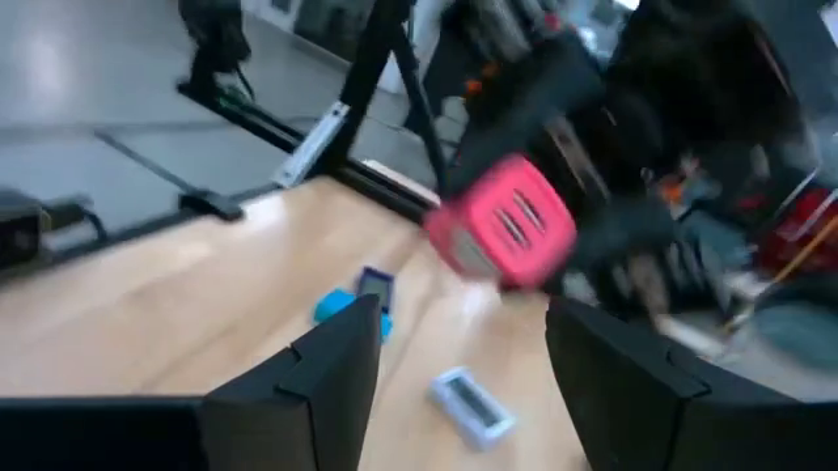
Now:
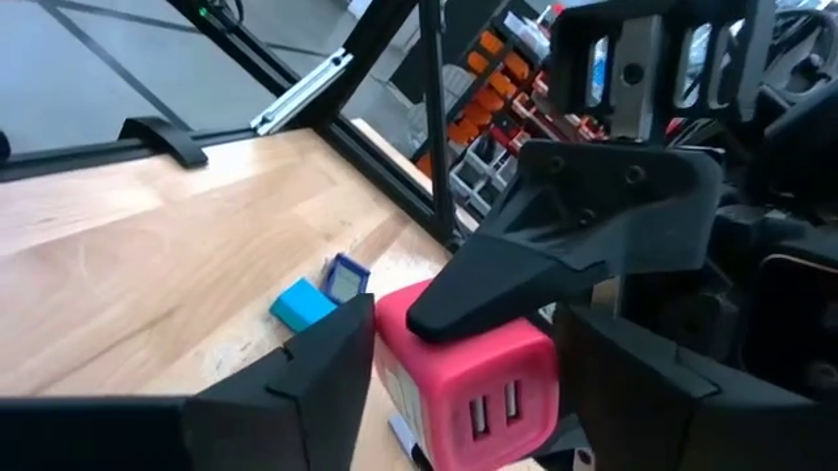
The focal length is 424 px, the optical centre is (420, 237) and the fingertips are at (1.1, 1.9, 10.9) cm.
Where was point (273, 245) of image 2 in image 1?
[310, 268]
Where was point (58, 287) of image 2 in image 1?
[149, 318]
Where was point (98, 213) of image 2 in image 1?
[167, 265]
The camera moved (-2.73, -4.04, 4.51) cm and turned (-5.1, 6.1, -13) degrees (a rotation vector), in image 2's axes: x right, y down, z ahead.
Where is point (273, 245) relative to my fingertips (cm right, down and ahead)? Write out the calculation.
Match in image 1: (310, 268)
Lens distortion: small
Without the rotation = (310, 268) rotated by (5.1, -6.1, 13) degrees = (261, 199)
Shift in y = 199 - 245 = -46 px
Pixels from centre = 199 - 237 = -38 px
Depth = (focal length × move down - pixels from centre × move ahead) / shift = (424 × (-4.04) - (-38) × 4.51) / (-46) = (-1712.96 - (-171.38)) / (-46) = -1541.58 / (-46) = 33.5 cm
Right of the camera = (x - centre x) × depth / focal length = (273 - 420) × 33.5 / 424 = -11.6 cm
Down from the camera = (y - centre y) × depth / focal length = (245 - 237) × 33.5 / 424 = 0.6 cm
Offset = (right, down, depth) - fingertips = (-11.6, 0.6, 33.5) - (1.1, 1.9, 10.9) = (-12.7, -1.3, 22.6) cm
Would the fingertips close on that exact spot? no
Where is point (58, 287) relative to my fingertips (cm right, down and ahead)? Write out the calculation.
Match in image 1: (149, 318)
Lens distortion: small
Without the rotation = (149, 318) rotated by (5.1, -6.1, 13) degrees = (75, 212)
Shift in y = 212 - 287 = -75 px
Pixels from centre = 212 - 237 = -25 px
Depth = (focal length × move down - pixels from centre × move ahead) / shift = (424 × (-4.04) - (-25) × 4.51) / (-75) = (-1712.96 - (-112.75)) / (-75) = -1600.21 / (-75) = 21.3 cm
Right of the camera ≈ -18.5 cm
Down from the camera ≈ 2.6 cm
Offset = (right, down, depth) - fingertips = (-18.5, 2.6, 21.3) - (1.1, 1.9, 10.9) = (-19.6, 0.7, 10.4) cm
Would the fingertips close on that exact spot? no
